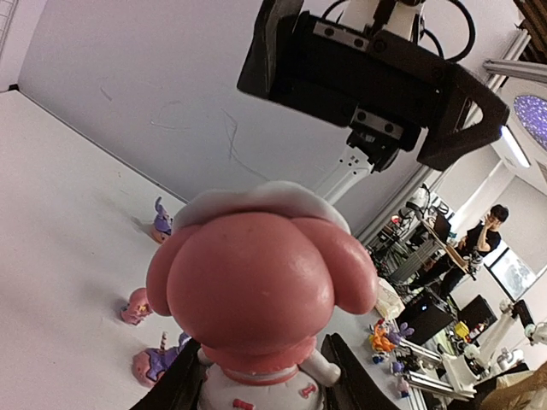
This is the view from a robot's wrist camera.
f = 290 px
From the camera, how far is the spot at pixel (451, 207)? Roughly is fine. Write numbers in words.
Three hundred eighty-nine centimetres.
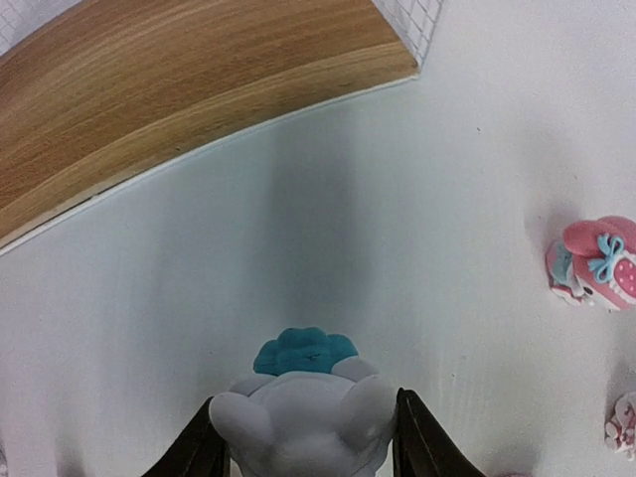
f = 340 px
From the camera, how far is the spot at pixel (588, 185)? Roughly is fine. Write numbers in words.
Fifteen centimetres.
